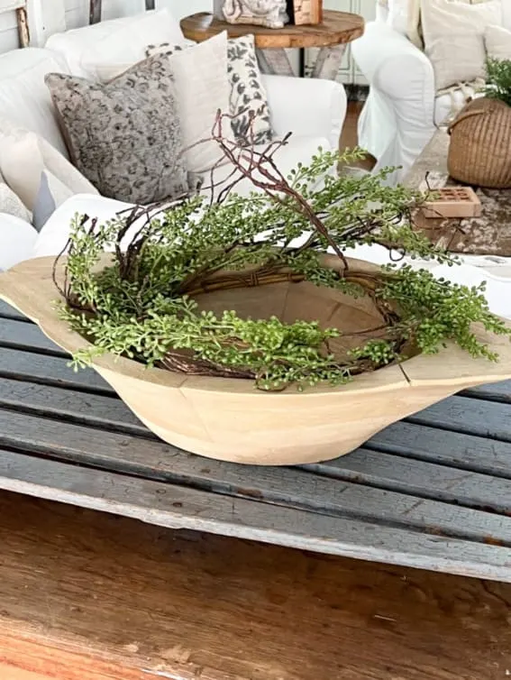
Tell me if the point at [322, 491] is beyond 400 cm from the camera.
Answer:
No.
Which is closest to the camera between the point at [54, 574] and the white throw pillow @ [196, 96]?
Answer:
point at [54, 574]
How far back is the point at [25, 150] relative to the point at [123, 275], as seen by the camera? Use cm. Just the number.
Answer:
109
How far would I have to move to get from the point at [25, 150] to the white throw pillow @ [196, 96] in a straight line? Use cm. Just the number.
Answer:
112
